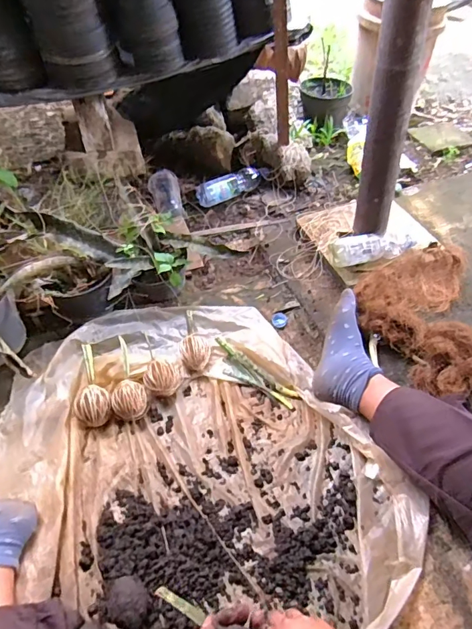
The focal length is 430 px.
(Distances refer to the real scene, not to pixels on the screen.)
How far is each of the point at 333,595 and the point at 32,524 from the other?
1.478ft

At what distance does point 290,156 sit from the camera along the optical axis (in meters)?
1.321

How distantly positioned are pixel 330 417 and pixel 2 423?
0.581 m

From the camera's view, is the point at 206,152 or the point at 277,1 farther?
the point at 206,152

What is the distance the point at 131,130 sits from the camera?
54.53 inches

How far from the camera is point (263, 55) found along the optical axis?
1.660 metres

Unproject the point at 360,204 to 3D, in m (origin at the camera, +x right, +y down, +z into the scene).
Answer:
(0.311, -0.270, 1.041)

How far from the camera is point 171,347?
0.946 m

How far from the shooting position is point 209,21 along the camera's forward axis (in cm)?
112.3

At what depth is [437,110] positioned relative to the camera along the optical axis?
1.752 m

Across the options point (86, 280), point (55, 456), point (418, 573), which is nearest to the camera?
point (418, 573)

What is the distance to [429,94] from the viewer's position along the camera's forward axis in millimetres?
1873

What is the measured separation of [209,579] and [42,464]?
339 mm

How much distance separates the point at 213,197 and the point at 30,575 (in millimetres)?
999

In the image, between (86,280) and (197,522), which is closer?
(197,522)

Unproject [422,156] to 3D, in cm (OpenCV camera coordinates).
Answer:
(64.5, -54.3, 143.3)

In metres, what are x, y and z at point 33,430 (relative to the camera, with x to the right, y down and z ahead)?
(-0.341, 0.201, 0.791)

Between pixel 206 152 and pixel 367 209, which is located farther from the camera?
pixel 206 152

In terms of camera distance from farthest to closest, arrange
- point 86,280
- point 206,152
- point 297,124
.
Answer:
point 297,124 → point 206,152 → point 86,280

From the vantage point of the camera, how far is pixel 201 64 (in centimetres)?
119.3

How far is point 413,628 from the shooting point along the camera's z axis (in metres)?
0.552

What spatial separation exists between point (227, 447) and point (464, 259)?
2.463 feet

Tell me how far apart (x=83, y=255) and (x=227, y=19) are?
0.705 m
